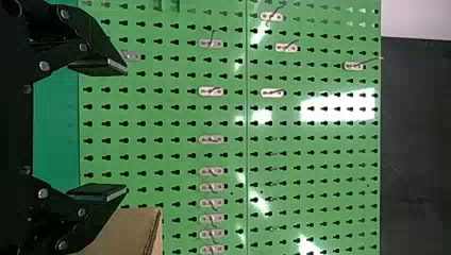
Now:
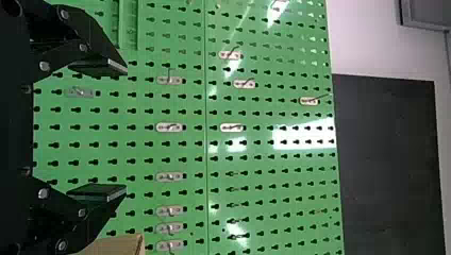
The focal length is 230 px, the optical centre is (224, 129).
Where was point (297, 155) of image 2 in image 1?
[337, 122]
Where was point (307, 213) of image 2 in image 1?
[345, 179]
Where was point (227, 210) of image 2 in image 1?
[265, 174]
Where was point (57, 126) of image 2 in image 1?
[108, 89]
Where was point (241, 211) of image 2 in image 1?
[279, 175]
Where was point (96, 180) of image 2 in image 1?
[143, 140]
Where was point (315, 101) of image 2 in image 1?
[360, 66]
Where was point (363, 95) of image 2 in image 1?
[414, 60]
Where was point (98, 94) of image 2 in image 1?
[143, 57]
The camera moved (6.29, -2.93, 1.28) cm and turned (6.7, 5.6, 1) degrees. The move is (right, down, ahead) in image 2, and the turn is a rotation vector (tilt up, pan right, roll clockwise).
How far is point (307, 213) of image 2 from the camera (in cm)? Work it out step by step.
Same point in image 1: (345, 179)
Lens distortion: small
Without the rotation = (345, 179) rotated by (-6.7, -5.6, -1) degrees = (322, 203)
Disparity in x = 322 - 307 = 15 px
Pixels from centre = 322 - 224 = 98 px
Depth = (focal length * move right - pixels from centre * move ahead) / disparity = (230 * 6.29 - 98 * 1.28) / 15 = (1446.7 - 125.44) / 15 = 1321.26 / 15 = 88.1 cm
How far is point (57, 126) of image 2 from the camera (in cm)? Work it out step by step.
Same point in image 1: (108, 89)
Lens distortion: small
Without the rotation = (108, 89) rotated by (-6.7, -5.6, -1) degrees = (80, 117)
Disparity in x = 80 - 57 = 23 px
Pixels from centre = 80 - 224 = -144 px
Depth = (focal length * move right - pixels from centre * move ahead) / disparity = (230 * 6.29 - (-144) * 1.28) / 23 = (1446.7 - (-184.32)) / 23 = 1631.02 / 23 = 70.9 cm
